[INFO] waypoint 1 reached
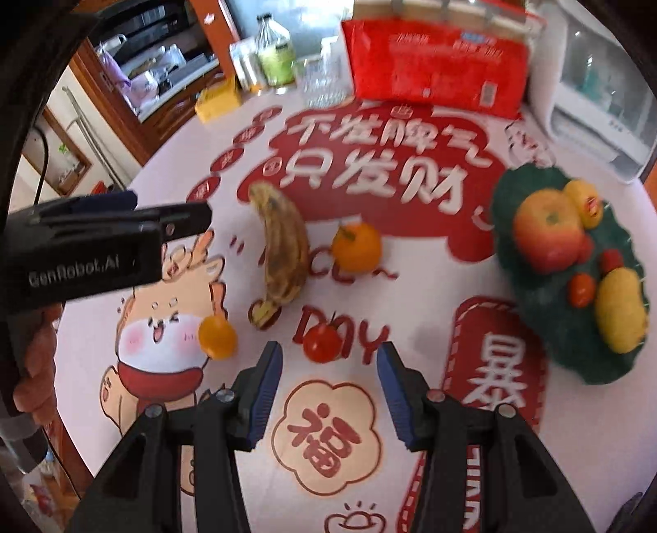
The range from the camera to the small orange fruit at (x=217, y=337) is 6.9 inches.
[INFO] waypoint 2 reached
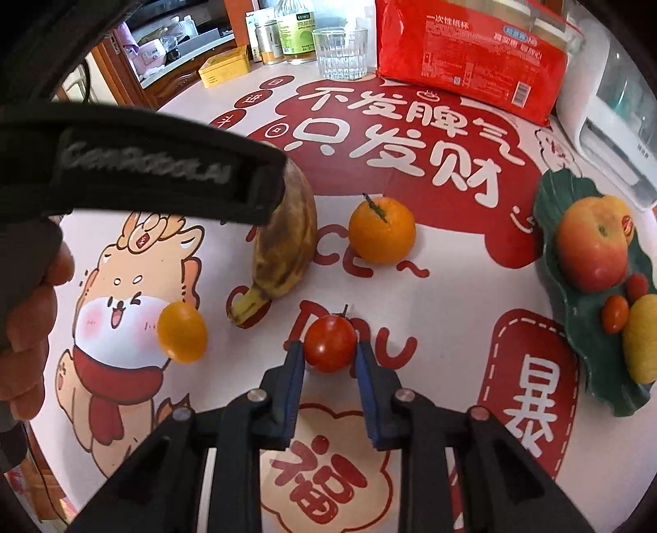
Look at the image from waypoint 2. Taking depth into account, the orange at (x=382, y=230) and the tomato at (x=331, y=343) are 2.5 inches apart.
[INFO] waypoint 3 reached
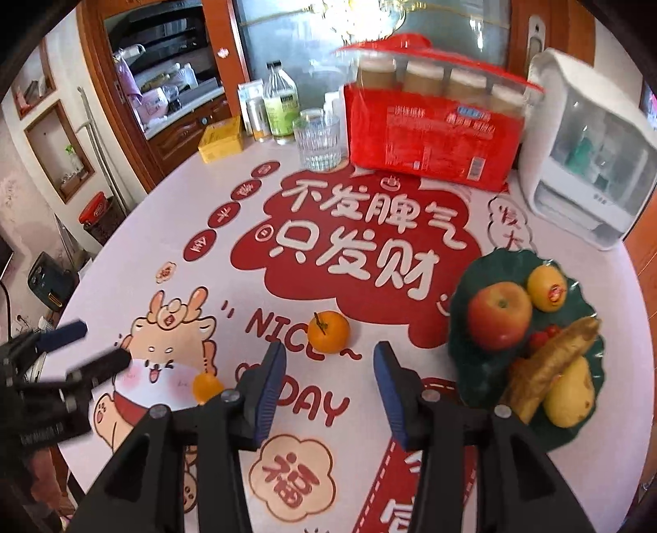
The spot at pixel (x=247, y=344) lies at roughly 9.8 inches from the camera.
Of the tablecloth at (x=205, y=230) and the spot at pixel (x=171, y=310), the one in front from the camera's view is the spot at pixel (x=171, y=310).
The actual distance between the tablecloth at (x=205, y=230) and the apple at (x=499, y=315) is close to 15.8 inches.
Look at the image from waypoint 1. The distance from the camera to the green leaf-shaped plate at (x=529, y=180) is 7.4 inches.
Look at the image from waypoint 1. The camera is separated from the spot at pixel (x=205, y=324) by 7.0 inches.
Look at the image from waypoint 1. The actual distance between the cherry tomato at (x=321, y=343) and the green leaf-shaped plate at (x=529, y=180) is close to 10.4 inches.
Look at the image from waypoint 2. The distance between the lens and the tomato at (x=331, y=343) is 4.4 inches.
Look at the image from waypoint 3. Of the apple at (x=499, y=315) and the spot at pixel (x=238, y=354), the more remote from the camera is the spot at pixel (x=238, y=354).
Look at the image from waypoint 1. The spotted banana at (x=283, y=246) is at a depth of 7.4 inches.
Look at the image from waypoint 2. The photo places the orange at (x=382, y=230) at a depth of 5.0 inches.
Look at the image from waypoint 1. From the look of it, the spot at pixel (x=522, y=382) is 5.4 inches from the camera.
